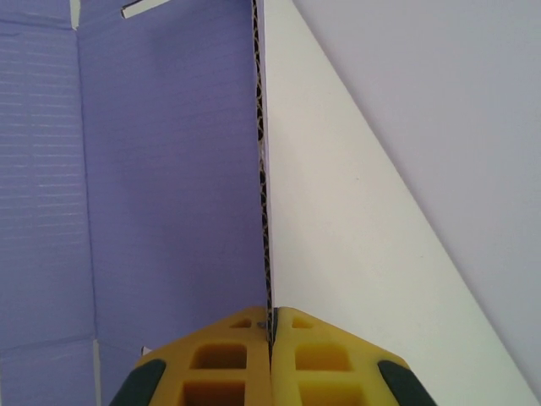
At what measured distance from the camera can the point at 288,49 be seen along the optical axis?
435 millimetres

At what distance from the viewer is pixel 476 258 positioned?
46.7cm

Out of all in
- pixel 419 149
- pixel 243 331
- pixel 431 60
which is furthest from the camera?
pixel 419 149

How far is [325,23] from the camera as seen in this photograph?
0.49m

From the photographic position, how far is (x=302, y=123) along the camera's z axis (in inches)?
15.24

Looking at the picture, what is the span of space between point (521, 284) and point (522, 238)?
0.07 meters

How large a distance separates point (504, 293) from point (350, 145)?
0.31m

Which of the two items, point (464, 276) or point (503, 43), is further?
point (464, 276)

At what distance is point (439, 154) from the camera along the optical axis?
1.458 ft

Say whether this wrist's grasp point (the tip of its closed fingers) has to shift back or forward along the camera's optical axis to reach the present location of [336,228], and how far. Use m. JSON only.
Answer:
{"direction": "forward", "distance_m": 0.255}

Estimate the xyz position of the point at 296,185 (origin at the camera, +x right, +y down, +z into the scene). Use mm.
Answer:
(24, -17, 337)

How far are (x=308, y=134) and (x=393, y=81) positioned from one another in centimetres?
16.4

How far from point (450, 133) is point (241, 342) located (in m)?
0.44

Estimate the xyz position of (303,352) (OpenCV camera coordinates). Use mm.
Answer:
(7, 33, 72)

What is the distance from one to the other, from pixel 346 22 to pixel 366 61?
6.3cm

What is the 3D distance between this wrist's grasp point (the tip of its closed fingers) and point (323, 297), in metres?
0.22

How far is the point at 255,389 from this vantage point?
2.20 inches

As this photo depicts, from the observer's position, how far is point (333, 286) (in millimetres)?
312

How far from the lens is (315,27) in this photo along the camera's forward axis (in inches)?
19.66

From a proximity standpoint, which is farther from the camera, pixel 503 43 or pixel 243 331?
pixel 503 43

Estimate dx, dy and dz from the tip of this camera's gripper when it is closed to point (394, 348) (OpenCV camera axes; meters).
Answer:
(0.122, 0.111, 0.237)

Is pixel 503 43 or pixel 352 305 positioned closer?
pixel 352 305

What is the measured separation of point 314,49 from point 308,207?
27.1 cm

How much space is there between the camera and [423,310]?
38.7 cm

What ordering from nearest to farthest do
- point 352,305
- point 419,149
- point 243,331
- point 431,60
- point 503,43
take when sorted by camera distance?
point 243,331 → point 352,305 → point 503,43 → point 431,60 → point 419,149

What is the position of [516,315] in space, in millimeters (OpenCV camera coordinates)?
(349, 160, 467)

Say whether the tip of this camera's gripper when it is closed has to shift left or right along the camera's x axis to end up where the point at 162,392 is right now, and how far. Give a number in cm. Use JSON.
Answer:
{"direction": "left", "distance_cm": 2.0}
